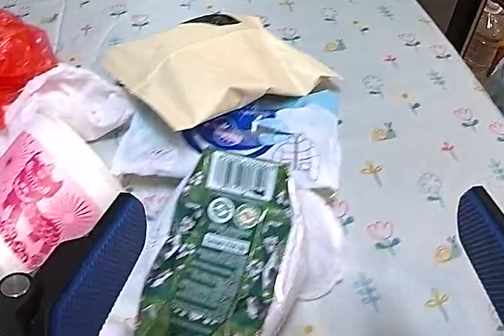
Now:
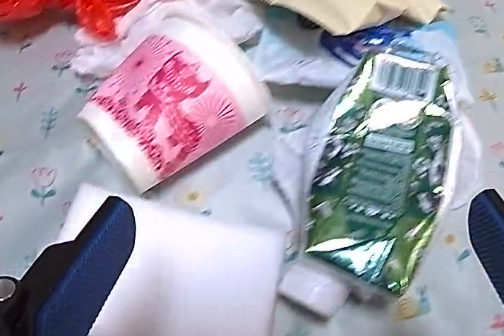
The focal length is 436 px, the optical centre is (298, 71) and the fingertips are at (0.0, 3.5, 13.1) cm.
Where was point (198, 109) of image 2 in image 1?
[54, 208]
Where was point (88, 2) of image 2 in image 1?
out of view
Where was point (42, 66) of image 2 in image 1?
out of view
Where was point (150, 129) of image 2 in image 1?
[13, 227]
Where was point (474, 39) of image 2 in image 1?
[366, 102]
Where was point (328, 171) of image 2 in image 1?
[160, 273]
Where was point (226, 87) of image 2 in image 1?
[78, 186]
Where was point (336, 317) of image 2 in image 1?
out of view
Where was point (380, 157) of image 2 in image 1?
[215, 258]
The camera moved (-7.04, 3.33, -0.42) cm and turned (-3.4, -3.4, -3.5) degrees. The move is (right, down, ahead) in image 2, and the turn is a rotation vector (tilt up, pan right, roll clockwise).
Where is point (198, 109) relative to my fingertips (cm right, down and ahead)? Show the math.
In image 1: (54, 208)
Lens distortion: too large to triangulate
Estimated depth: about 20.9 cm
Right of the camera = (x - centre x) * depth / focal length = (198 - 298) * 20.9 / 436 = -4.8 cm
Down from the camera = (y - centre y) * depth / focal length = (109 - 71) * 20.9 / 436 = 1.8 cm
From the fingertips = (right, down, depth) - fingertips = (-4.8, 1.8, 20.9) - (0.0, 3.5, 13.1) = (-4.8, -1.7, 7.8) cm
Between the fingers? no
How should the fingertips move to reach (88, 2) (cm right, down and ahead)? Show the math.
In image 1: out of view, so can't triangulate
Estimated depth: about 26.3 cm
Right of the camera: about -14.0 cm
Down from the camera: about -4.6 cm
From the fingertips = (right, down, depth) - fingertips = (-14.0, -4.6, 26.3) - (0.0, 3.5, 13.1) = (-14.0, -8.1, 13.2) cm
Between the fingers? no
